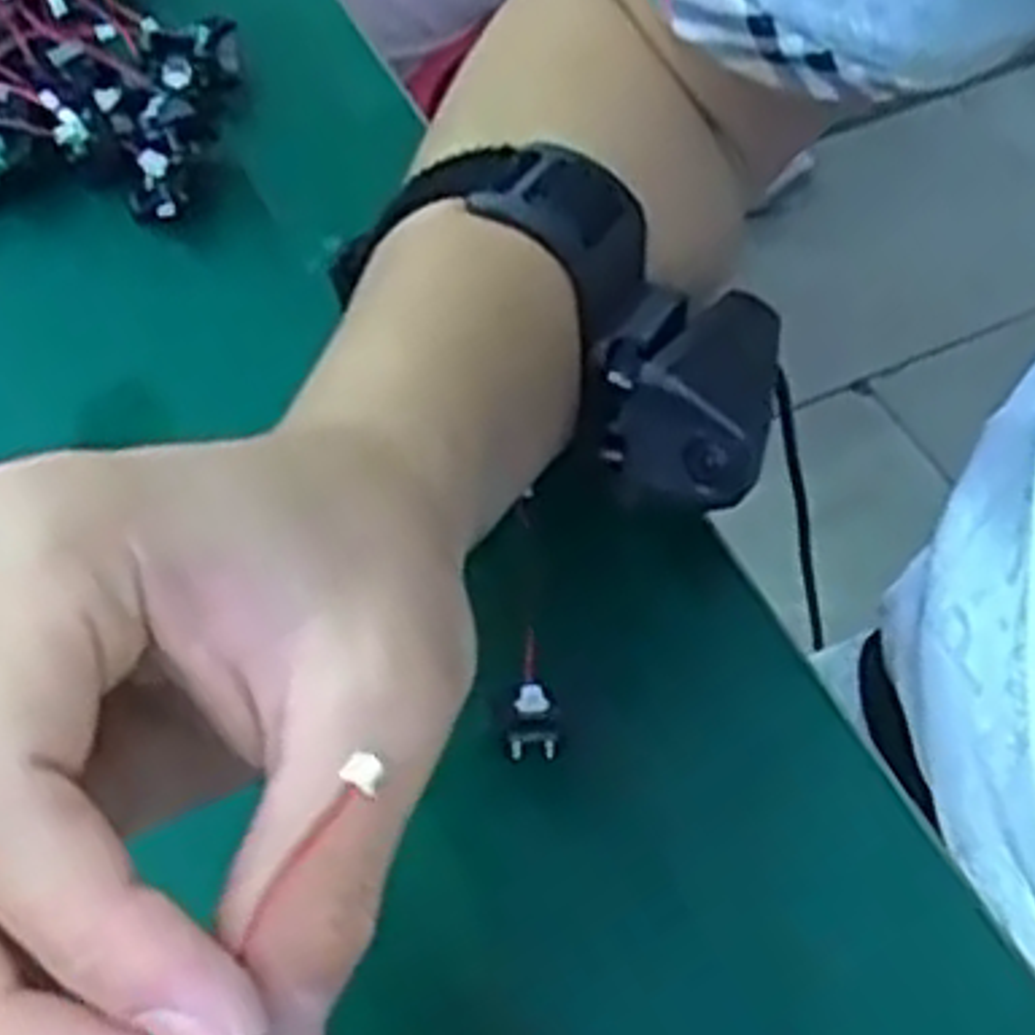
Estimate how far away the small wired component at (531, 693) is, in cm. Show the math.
Opposite edges: (526, 631), (525, 758)
True size ~ 2.7 cm
Apparent size = sqrt((526 - 525)**2 + (758 - 631)**2) = 127 px
Focal length ~ 1560 px
Depth = focal length * true size / apparent size = 1560 * 2.7 / 127 = 33.2 cm
